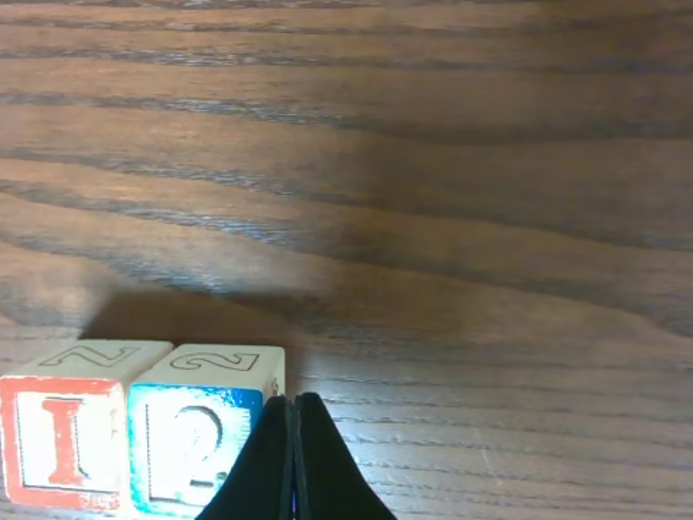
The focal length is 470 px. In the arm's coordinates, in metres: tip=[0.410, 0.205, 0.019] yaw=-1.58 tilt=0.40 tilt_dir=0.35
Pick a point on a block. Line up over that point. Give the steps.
Block: pixel (62, 395)
Where the gripper would land: (303, 385)
Offset right in the picture ≈ -0.048 m
Offset up in the picture ≈ 0.006 m (measured parallel to the ground, though from here the point appears below the landing spot)
Picture right, in the arm's axes = (cos(yaw), sin(yaw)) = (cos(-1.58), sin(-1.58)) = (-0.009, -1.000)
Picture up, in the arm's axes = (-sin(yaw), cos(yaw)) = (1.000, -0.009)
Move = offset right × picture right + offset up × picture up = -0.048 × (-0.009, -1.000) + 0.006 × (1.000, -0.009) = (0.006, 0.048) m
New position = tip + move = (0.410, 0.205) + (0.006, 0.048) = (0.416, 0.253) m
Distance to move = √(0.006² + 0.048²) = 0.048 m
Lined up to begin with (within 0.02 m)? 0.048 ≥ 0.02, so no
